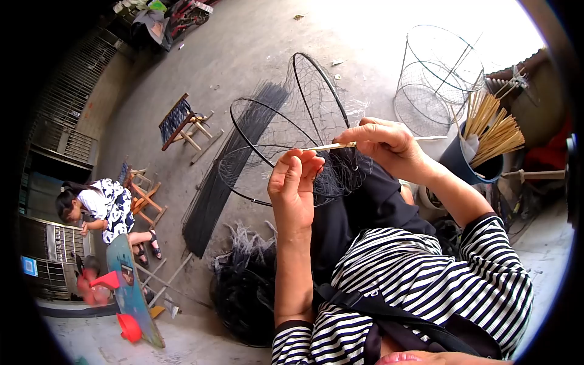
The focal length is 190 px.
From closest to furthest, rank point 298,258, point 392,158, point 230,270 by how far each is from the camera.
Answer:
1. point 392,158
2. point 298,258
3. point 230,270

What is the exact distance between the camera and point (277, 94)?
1.053m

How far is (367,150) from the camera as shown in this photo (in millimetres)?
216

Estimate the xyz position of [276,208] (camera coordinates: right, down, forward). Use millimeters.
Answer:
(-25, 39, 276)

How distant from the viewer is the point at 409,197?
62.2 centimetres

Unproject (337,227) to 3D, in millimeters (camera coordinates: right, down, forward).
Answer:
(110, 113, 453)

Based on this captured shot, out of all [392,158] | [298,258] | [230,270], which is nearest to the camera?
[392,158]

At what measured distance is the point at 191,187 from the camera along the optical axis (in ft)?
3.589

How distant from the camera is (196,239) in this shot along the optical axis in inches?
38.22

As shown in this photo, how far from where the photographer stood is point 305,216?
0.286 meters

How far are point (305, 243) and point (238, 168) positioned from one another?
76.0 centimetres

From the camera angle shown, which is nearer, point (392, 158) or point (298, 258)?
point (392, 158)

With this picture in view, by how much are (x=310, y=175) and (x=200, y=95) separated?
4.810ft

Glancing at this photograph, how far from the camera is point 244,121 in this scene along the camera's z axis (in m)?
1.049

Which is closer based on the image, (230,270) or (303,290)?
(303,290)

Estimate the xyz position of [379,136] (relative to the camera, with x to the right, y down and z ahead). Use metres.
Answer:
(0.096, -0.051, 0.191)

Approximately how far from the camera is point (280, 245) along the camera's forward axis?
0.950ft

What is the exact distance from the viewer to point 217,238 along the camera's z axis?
37.80 inches

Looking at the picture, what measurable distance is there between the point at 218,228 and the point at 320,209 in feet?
2.340

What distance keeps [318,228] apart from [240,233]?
1.777ft

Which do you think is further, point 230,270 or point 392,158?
point 230,270

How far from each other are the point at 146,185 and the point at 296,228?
1.603 meters

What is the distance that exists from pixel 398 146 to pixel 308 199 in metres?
0.165
